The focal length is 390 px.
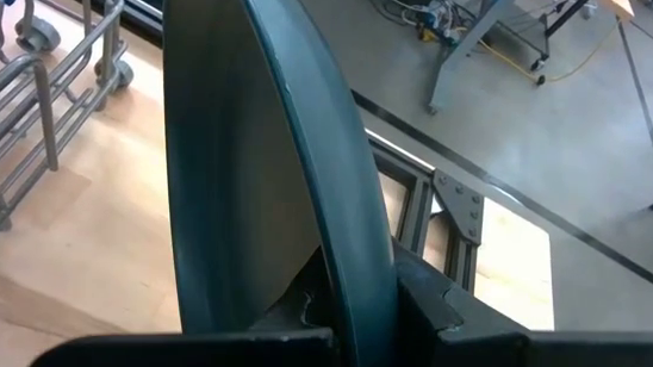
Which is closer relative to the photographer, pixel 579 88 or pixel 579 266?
pixel 579 266

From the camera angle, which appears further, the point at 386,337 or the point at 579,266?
the point at 579,266

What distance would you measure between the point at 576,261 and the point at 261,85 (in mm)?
1944

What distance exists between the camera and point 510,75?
91.24 inches

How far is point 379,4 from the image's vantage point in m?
2.15

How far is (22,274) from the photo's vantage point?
22.5 centimetres

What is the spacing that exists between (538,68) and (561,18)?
0.38 meters

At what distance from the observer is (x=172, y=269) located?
25.5cm

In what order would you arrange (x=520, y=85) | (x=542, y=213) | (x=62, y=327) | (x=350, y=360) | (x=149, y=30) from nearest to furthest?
(x=350, y=360), (x=62, y=327), (x=149, y=30), (x=542, y=213), (x=520, y=85)

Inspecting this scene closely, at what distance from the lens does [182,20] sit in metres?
0.16

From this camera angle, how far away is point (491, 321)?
0.06 m

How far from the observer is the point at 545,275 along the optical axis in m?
0.39

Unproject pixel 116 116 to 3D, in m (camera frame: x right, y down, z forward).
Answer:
(-0.158, -0.051, 0.296)

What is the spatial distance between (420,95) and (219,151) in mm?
1797

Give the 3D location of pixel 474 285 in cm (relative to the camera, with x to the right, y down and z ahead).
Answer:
(13.1, 9.0, 33.8)

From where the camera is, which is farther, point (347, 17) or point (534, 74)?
point (534, 74)

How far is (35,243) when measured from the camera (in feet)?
0.77

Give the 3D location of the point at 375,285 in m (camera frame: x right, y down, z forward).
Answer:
(0.009, 0.018, 0.069)

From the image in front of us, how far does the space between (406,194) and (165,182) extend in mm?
212

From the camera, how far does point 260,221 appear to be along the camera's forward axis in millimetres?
167

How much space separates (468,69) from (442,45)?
0.20 meters

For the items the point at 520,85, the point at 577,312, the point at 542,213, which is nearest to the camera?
the point at 577,312

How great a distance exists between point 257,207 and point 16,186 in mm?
181
